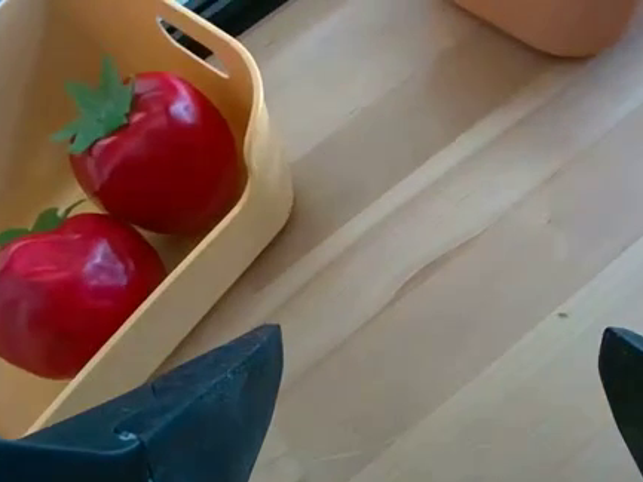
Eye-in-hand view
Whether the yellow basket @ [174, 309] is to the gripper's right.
No.
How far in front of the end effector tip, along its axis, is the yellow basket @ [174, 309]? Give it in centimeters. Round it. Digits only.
8
